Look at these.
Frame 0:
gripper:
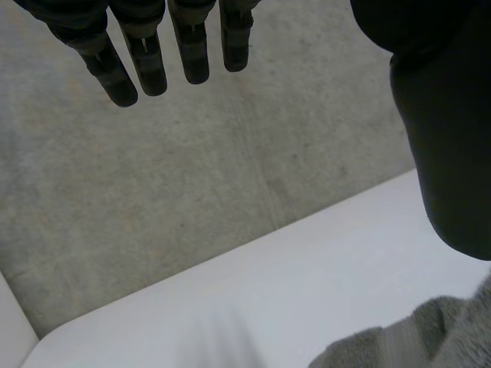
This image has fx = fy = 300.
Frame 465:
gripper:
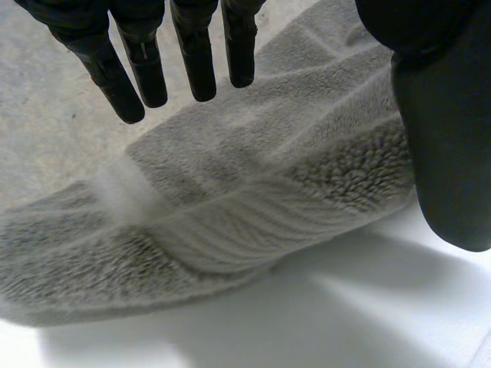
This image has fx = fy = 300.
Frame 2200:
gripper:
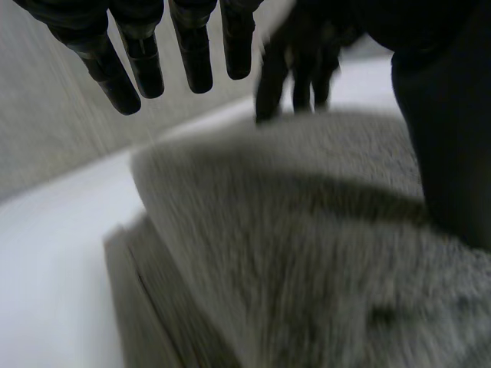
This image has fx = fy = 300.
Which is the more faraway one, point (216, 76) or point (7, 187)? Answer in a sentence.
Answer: Of the two, point (216, 76) and point (7, 187), the farther is point (216, 76).
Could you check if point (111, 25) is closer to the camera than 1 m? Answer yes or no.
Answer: yes
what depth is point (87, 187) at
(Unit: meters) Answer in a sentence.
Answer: From the lens, point (87, 187) is about 0.428 m away.
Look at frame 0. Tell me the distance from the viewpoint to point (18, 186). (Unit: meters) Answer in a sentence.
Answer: Point (18, 186) is at a depth of 0.591 m.
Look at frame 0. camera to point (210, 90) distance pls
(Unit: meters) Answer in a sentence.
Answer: Measured from the camera, point (210, 90) is 0.665 m away.
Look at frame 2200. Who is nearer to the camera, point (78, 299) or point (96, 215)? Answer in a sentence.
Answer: Checking point (78, 299) against point (96, 215), the one with less depth is point (78, 299).
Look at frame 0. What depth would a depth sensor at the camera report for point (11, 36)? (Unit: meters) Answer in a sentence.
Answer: Point (11, 36) has a depth from the camera of 0.562 m.
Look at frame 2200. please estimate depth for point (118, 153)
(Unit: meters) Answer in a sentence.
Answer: Point (118, 153) lies at roughly 0.557 m from the camera.
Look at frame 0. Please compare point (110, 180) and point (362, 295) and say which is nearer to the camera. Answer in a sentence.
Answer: Of point (110, 180) and point (362, 295), nearest the camera position is point (362, 295).
